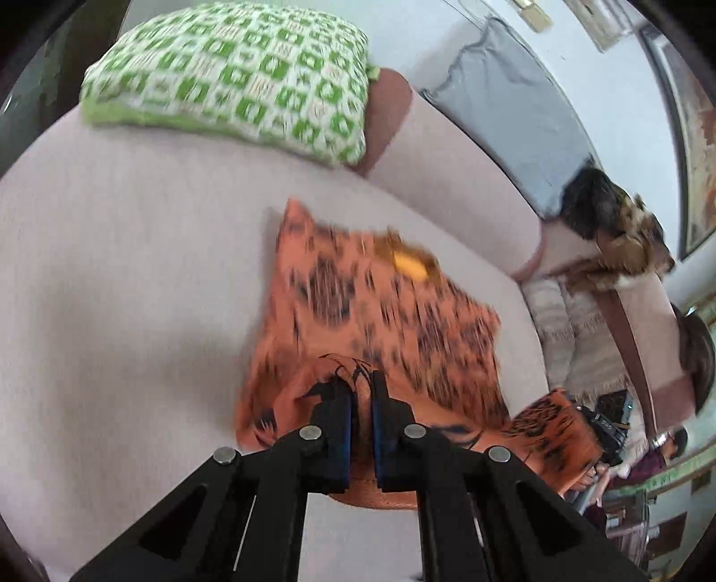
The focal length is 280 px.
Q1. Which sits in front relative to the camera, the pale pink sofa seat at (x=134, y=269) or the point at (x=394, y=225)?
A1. the pale pink sofa seat at (x=134, y=269)

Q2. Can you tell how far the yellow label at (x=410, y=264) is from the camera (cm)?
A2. 45.3 cm

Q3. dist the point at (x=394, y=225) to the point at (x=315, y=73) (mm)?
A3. 323 mm

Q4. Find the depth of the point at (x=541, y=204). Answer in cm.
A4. 74.2 cm

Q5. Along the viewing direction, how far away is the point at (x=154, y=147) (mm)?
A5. 260 mm

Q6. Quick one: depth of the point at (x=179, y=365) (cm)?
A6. 19.9 cm

